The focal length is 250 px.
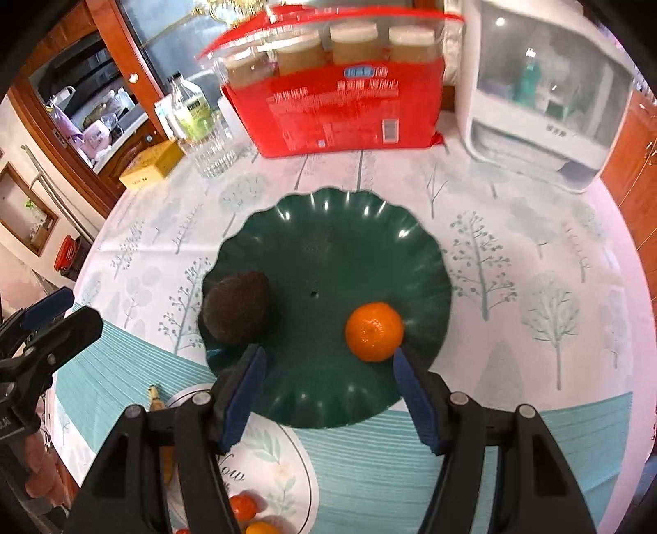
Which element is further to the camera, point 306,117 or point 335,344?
point 306,117

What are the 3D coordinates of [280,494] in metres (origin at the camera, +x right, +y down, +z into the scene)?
(-0.044, 0.192, 0.164)

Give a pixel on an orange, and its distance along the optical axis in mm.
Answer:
[373, 330], 182 mm

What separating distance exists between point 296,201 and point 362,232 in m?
0.09

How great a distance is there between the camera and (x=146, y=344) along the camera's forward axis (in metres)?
0.26

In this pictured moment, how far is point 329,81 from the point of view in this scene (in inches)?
8.89

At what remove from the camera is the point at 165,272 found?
303 mm

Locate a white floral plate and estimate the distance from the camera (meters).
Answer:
(279, 456), 0.182 meters

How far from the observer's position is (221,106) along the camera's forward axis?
34.5 centimetres

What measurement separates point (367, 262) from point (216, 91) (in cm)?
49.0

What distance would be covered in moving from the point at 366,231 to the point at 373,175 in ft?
0.35

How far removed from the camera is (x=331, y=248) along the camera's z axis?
0.26 metres

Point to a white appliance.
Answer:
[541,90]

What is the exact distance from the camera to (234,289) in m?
0.20

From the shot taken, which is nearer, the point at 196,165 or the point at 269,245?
the point at 269,245

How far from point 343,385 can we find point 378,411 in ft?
0.13

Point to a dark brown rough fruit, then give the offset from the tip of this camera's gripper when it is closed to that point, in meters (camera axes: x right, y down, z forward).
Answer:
[237,306], offset (-0.075, -0.017, 0.064)

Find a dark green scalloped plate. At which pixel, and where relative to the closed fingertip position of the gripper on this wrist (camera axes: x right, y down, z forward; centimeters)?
(340,229), offset (1.1, -9.2, 13.2)

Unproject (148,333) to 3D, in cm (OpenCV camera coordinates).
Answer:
(-24.0, 6.7, 26.4)

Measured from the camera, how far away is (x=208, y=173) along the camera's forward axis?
38.1cm

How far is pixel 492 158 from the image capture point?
11.02 inches
